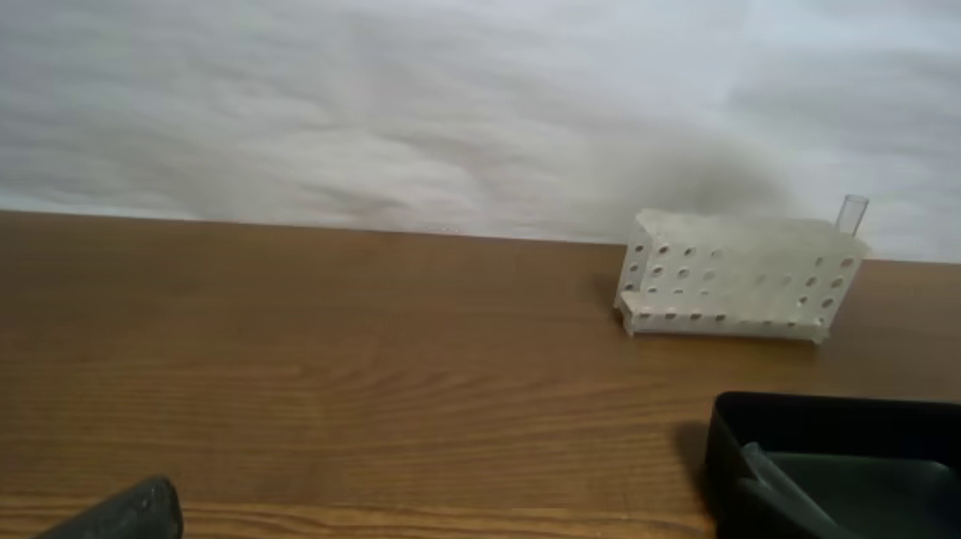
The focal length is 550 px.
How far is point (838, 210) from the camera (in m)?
0.63
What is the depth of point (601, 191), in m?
0.61
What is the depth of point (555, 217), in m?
0.63
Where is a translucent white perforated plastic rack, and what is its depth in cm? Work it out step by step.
Pixel: (724, 275)
Endpoints: (621, 278), (856, 269)
Size in pixels = sqrt((856 - 621)**2 + (278 - 269)**2) = 235 px
Real size ~ 19.0 cm
Distance = focal length * real size / size in pixels = 550 * 19.0 / 235 = 44.5 cm
